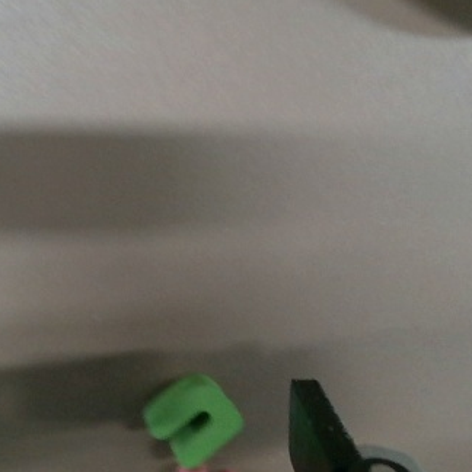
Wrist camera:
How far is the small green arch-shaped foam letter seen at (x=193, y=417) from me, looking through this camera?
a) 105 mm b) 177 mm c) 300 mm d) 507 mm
b
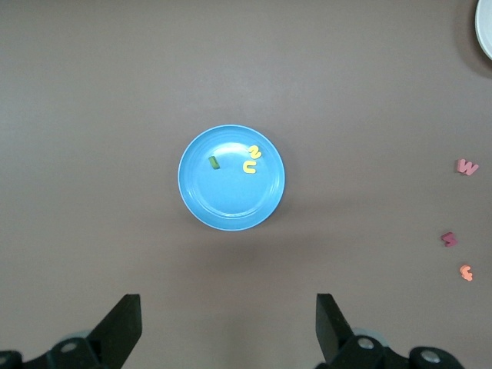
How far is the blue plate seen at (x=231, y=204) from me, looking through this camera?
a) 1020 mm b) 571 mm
b
